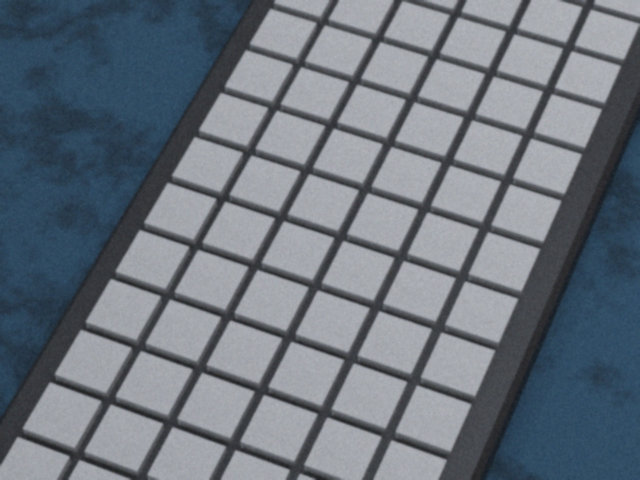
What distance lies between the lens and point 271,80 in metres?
0.615

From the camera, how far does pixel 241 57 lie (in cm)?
62.5

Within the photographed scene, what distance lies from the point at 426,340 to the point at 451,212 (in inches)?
1.81

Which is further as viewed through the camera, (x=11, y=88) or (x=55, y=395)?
(x=11, y=88)

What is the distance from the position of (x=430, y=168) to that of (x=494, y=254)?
0.120ft

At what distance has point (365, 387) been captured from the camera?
0.548 m

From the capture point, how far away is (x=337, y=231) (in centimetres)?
58.1

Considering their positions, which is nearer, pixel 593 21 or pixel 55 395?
pixel 55 395

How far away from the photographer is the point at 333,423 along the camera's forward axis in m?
0.542

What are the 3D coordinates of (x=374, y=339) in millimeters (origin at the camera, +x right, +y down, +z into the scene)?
(15, 28, 557)

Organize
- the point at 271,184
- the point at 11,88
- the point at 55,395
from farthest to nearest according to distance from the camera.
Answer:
the point at 11,88 → the point at 271,184 → the point at 55,395

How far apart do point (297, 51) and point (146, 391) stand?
0.431ft

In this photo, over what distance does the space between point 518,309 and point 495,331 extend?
0.48 inches

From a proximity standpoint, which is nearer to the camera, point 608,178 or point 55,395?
point 55,395

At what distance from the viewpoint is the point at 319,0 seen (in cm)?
63.4

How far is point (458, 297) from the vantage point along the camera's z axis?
22.26 inches

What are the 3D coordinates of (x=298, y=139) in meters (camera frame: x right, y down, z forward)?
(-0.007, -0.031, 0.601)

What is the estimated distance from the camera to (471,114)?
60.9cm

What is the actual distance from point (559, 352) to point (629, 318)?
0.024 m

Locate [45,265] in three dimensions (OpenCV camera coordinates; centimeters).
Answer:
(-8.3, 0.8, 59.6)

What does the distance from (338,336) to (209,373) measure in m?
0.038

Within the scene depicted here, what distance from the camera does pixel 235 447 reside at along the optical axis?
21.31 inches

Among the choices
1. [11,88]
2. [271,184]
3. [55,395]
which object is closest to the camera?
[55,395]
